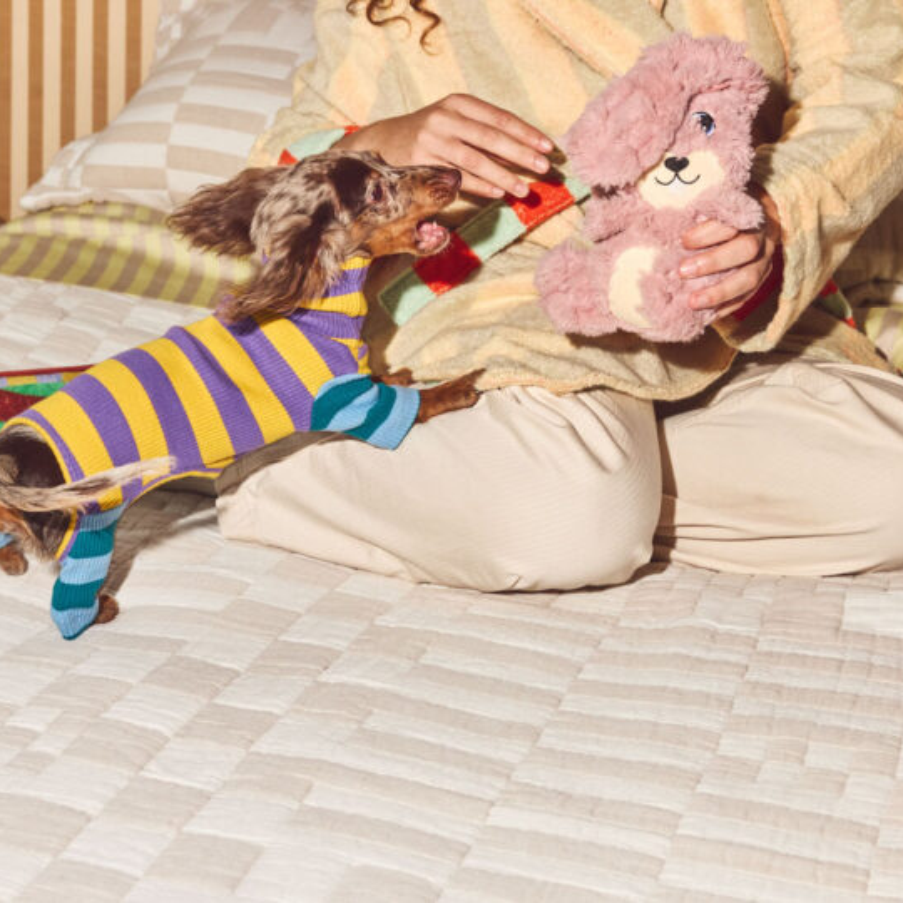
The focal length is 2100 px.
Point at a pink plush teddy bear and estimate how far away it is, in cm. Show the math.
Pixel: (654, 189)
Edge pixels: (597, 333), (714, 39)
Span in pixels = √((714 - 597)² + (333 - 39)²) = 316 px
Actual span ≈ 22.4 cm
Distance = focal length · actual span / span in pixels = 2100 · 22.4 / 316 = 148.9 cm
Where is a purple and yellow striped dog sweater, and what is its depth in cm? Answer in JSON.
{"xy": [206, 415], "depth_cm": 158.8}
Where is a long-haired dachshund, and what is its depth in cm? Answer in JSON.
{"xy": [218, 368], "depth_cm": 161.5}
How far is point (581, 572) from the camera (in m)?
1.600
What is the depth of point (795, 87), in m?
1.733
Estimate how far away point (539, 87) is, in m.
1.719
